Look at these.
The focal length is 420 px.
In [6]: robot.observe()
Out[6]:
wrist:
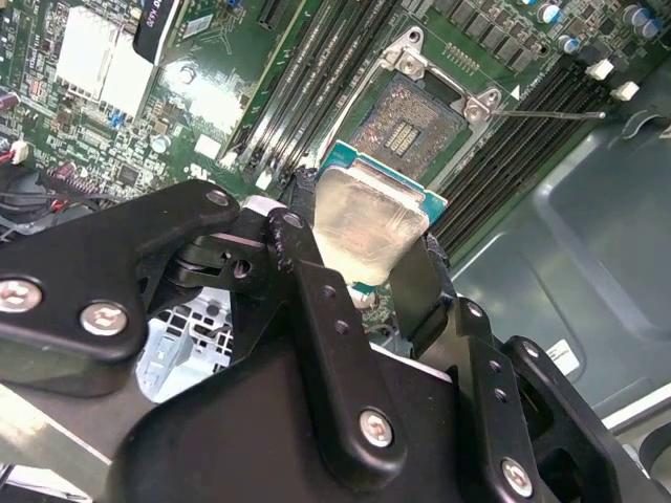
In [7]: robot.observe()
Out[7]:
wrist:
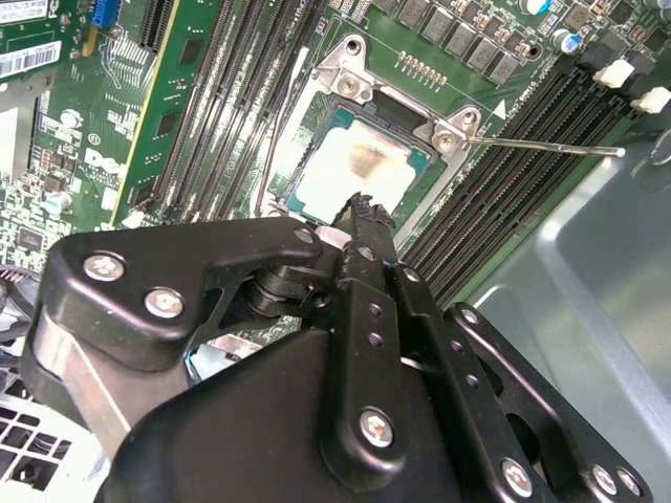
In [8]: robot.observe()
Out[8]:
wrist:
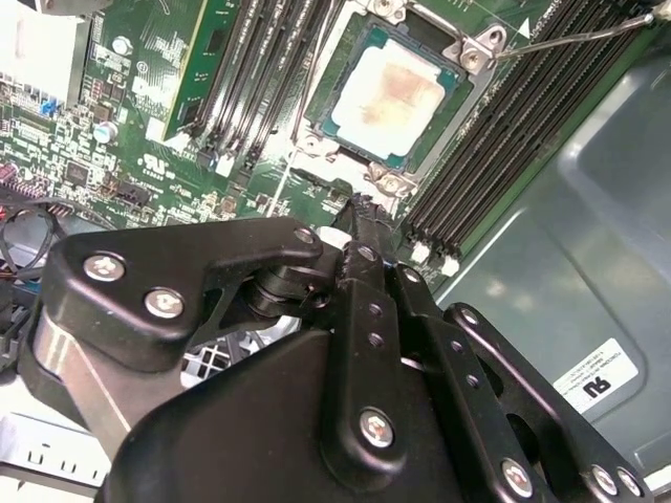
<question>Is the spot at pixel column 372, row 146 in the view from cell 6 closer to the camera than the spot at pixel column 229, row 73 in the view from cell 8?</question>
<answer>no</answer>
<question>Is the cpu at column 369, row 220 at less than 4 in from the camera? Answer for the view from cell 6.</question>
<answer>no</answer>
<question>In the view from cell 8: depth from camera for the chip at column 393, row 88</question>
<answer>7.5 in</answer>
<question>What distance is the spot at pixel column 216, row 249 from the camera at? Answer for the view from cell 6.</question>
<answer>4.0 in</answer>
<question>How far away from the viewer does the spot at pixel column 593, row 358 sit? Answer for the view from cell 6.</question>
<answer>7.1 in</answer>
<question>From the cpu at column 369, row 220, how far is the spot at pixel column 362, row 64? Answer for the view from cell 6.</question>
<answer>4.6 in</answer>
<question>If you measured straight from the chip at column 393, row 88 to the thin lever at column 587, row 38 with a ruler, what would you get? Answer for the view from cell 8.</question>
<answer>3.3 in</answer>
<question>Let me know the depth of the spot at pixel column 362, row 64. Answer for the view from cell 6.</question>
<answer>8.7 in</answer>
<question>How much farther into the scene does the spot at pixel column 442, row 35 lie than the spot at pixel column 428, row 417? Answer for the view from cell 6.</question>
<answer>5.3 in</answer>
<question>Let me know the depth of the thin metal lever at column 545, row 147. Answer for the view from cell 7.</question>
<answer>6.9 in</answer>
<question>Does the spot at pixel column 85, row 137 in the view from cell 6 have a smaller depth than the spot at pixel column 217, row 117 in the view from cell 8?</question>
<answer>no</answer>
